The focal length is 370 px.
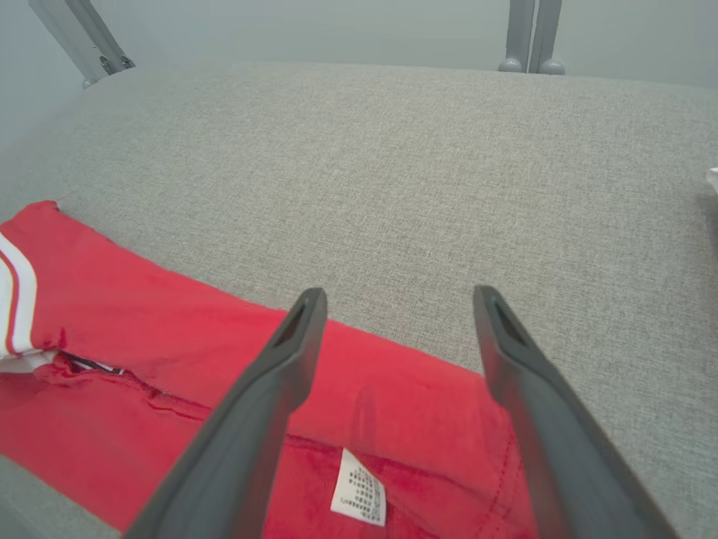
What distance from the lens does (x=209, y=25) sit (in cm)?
79.5

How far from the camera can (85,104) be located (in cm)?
50.1

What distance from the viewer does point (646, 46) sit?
48.5 cm

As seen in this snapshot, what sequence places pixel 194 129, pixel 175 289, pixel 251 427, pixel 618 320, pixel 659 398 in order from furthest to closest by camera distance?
pixel 194 129, pixel 175 289, pixel 618 320, pixel 659 398, pixel 251 427

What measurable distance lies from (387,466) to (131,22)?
1128 mm

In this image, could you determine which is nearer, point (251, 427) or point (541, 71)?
point (251, 427)

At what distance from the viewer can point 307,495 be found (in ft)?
0.555

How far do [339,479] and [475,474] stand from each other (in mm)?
61

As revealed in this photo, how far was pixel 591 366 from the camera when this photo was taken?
17.5cm

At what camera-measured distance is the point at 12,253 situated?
28.6 centimetres

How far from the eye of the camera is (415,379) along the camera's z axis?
0.572 feet

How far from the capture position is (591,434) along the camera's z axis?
2.45 inches

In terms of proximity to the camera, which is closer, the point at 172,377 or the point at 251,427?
the point at 251,427

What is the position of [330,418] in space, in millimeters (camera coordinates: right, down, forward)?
(-13, 68, 171)

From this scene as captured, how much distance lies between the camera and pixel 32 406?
239 millimetres

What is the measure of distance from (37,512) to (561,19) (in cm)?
76.8

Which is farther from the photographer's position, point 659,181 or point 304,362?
point 659,181

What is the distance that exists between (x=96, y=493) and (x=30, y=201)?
319 millimetres

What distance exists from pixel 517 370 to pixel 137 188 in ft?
1.190

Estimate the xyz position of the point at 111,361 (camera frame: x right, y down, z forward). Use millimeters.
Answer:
(-141, 52, 217)

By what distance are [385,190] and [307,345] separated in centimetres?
19.8

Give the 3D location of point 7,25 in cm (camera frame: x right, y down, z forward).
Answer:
(-70.9, -49.1, 74.0)

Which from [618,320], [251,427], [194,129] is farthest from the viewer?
[194,129]
